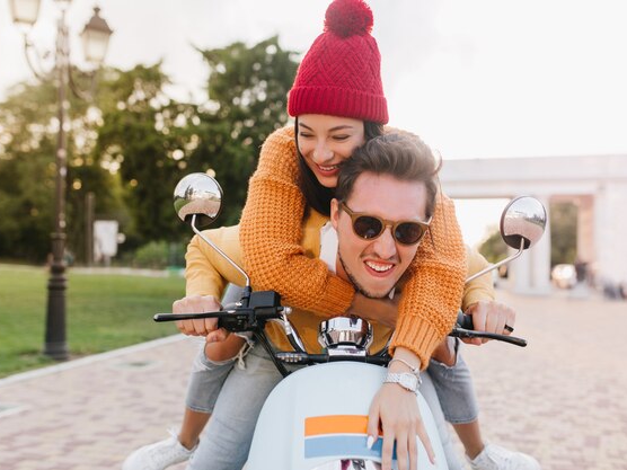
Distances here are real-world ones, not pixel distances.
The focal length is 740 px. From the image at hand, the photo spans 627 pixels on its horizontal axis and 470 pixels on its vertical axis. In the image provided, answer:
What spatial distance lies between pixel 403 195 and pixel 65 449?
13.8ft

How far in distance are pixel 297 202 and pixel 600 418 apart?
5.39 metres

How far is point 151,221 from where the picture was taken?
57.1 feet

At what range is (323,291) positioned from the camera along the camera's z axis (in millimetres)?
1976

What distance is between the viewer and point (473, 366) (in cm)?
985

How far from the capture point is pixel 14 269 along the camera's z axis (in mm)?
39411

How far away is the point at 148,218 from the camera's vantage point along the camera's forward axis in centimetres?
1738

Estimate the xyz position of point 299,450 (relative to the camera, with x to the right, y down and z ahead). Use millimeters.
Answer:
(-30, 454, 1559)

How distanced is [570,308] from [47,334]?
19.5 meters

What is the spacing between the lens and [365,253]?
1.86 meters

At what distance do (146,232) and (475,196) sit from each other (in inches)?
945

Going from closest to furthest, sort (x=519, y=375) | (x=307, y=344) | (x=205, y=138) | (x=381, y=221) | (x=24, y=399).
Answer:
(x=381, y=221), (x=307, y=344), (x=24, y=399), (x=519, y=375), (x=205, y=138)

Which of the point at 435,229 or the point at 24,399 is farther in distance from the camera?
the point at 24,399

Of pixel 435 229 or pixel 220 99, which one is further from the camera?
pixel 220 99

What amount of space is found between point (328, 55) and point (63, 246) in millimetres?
8020

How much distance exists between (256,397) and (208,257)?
46cm

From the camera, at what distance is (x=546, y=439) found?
5833mm

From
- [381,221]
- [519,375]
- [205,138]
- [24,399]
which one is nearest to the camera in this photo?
[381,221]

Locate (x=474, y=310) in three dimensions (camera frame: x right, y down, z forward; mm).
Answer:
(461, 217, 2118)

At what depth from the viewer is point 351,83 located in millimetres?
2234

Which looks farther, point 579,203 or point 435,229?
point 579,203

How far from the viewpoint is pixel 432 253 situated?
79.7 inches

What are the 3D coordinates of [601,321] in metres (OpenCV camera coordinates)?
(7.24, 2.18, 18.53)
